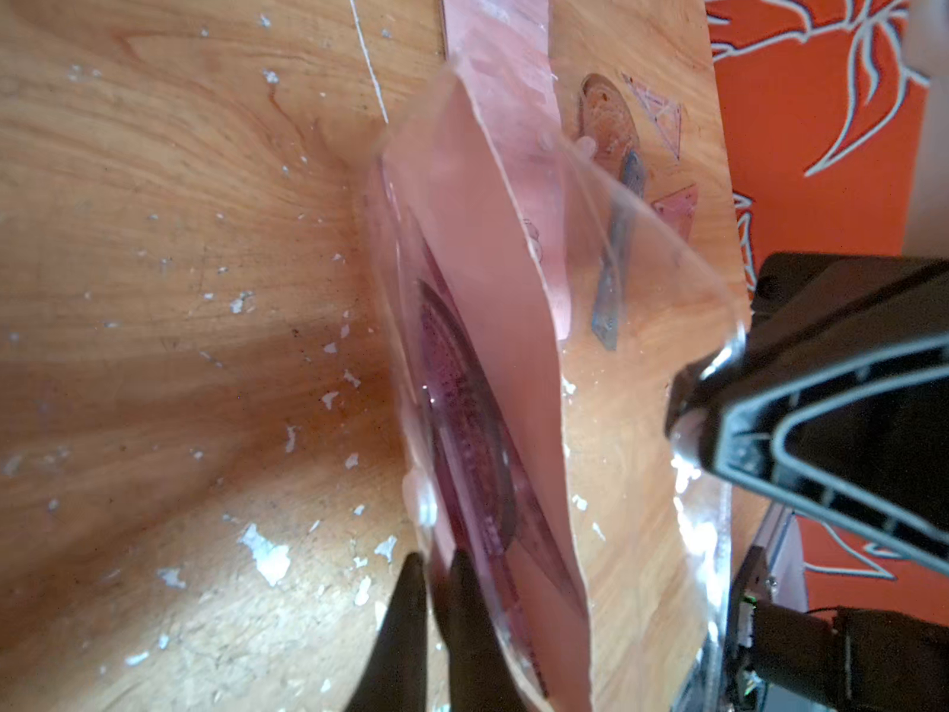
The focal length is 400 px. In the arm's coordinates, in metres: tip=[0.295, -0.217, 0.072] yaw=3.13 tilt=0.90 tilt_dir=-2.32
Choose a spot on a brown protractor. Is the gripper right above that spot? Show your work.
Brown protractor: pixel (607, 117)
Where the gripper would land: (328, 521)
Gap right in the image ~ 0.214 m
Gap up in the image ~ 0.241 m
Image right, in the arm's axes = (cos(yaw), sin(yaw)) = (cos(3.13), sin(3.13)) = (-1.000, 0.012)
Image up, in the arm's axes = (-sin(yaw), cos(yaw)) = (-0.012, -1.000)
Move = gap right * image right + gap up * image up = 0.214 * (-1.000, 0.012) + 0.241 * (-0.012, -1.000) = (-0.217, -0.238) m
Target = tip + move = (0.295, -0.217) + (-0.217, -0.238) = (0.078, -0.455) m
Length of the move = sqrt((-0.217)**2 + (-0.238)**2) = 0.322 m
Lined up (within 0.02 m)? 0.322 >= 0.02, so no
